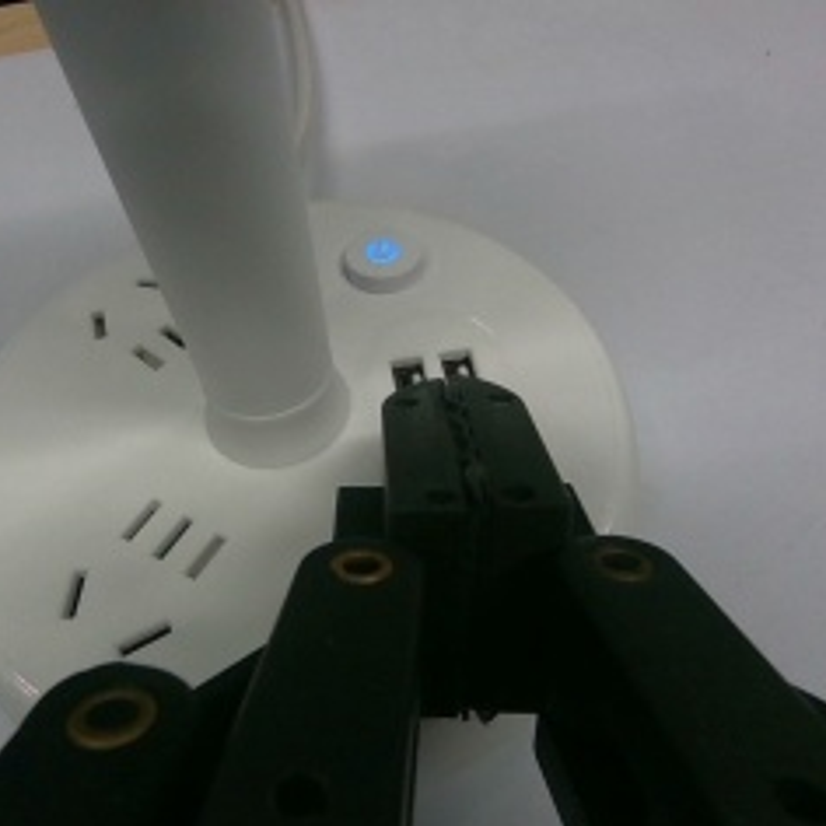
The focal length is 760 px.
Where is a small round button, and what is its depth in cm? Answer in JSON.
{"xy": [383, 253], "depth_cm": 14.7}
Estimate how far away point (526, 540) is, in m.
0.077
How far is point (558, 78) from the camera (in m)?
0.239
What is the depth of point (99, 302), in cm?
14.9
